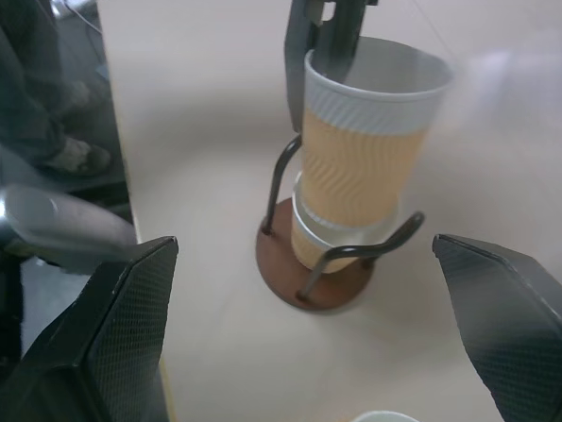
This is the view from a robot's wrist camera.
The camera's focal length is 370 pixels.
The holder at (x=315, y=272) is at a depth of 25.6 cm.
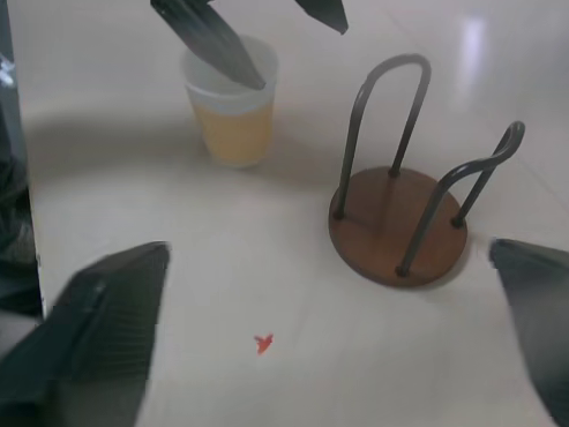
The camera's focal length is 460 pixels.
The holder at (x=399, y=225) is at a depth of 34.1 cm.
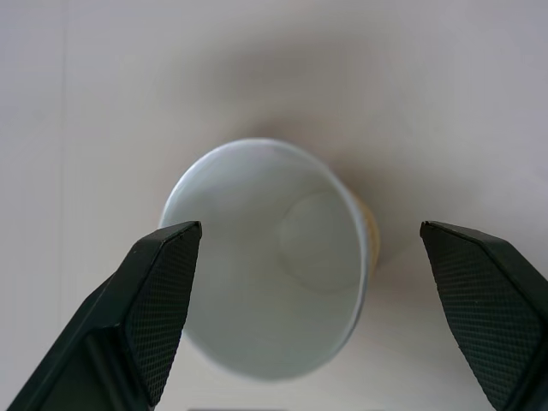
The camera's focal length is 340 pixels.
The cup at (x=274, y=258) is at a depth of 17.5 cm.
